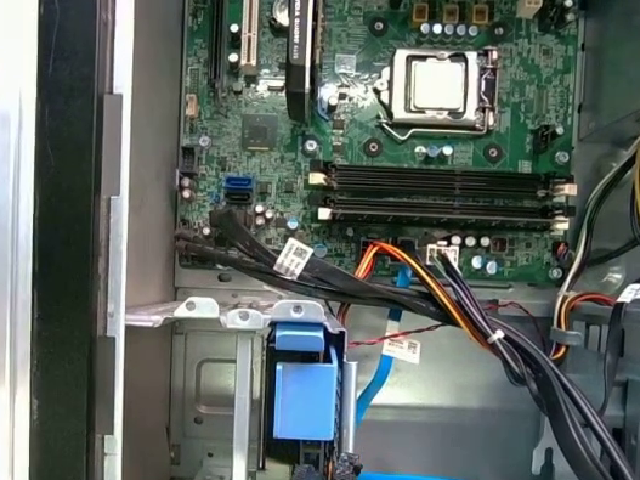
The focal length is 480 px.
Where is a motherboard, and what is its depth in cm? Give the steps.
Location: (407, 124)
Edge pixels: (182, 138), (571, 142)
Apparent span = √((571 - 182)² + (142 - 138)²) = 389 px
True span ≈ 24.3 cm
Depth = focal length × true span / apparent span = 480 × 24.3 / 389 = 30.0 cm
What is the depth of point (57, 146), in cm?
14.3
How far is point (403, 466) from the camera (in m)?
0.324
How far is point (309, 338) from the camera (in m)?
0.159
